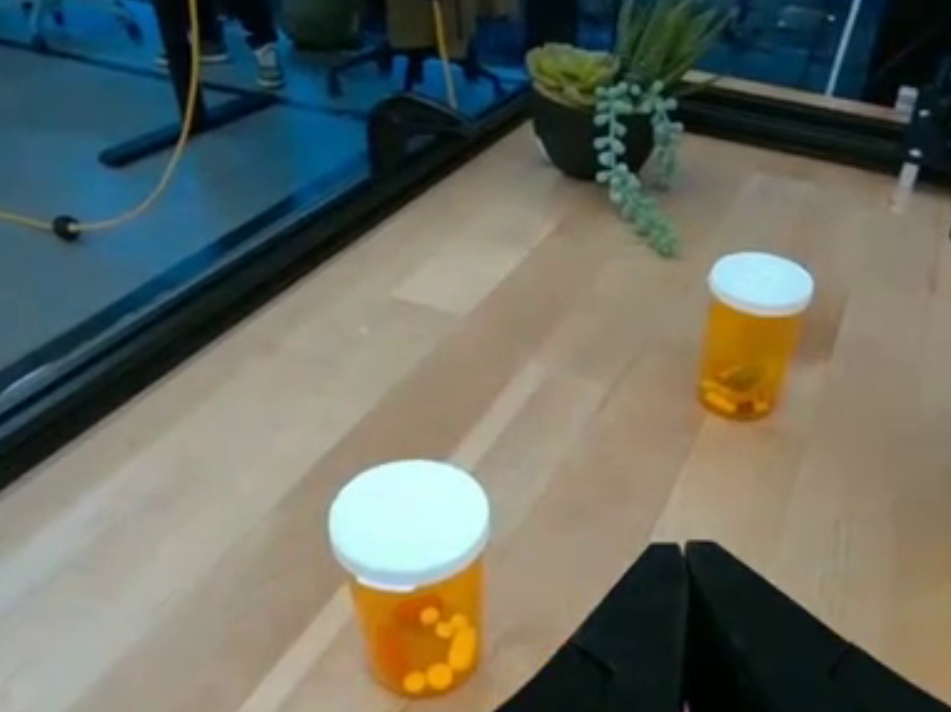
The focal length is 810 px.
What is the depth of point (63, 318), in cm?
192.6
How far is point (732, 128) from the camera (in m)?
0.68
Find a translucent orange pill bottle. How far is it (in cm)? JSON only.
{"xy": [408, 518], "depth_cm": 24.0}
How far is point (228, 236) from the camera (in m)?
2.29
